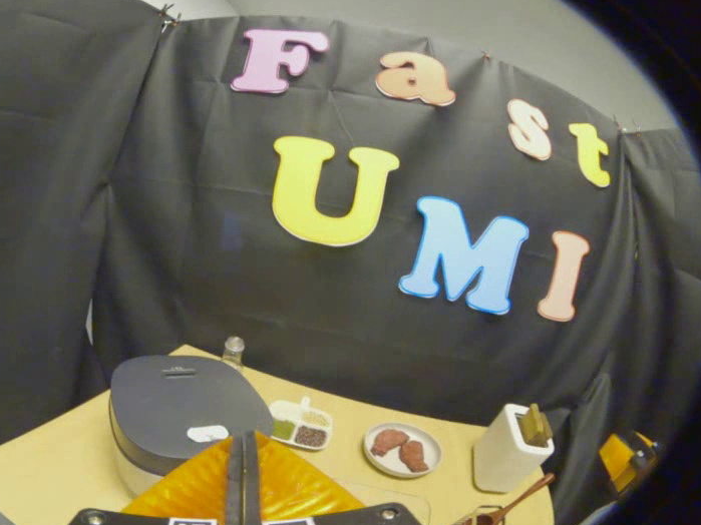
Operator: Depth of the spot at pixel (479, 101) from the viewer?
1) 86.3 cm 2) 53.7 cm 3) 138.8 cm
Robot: 1
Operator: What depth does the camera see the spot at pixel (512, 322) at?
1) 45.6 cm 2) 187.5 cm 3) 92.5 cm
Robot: 3
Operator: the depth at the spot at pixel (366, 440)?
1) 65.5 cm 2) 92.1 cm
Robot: 1
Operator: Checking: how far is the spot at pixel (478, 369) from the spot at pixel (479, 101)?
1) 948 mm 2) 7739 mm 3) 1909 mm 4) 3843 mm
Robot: 1
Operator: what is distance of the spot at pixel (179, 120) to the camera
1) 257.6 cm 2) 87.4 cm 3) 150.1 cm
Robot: 2
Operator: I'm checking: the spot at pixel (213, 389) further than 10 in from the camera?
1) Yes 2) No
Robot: 1
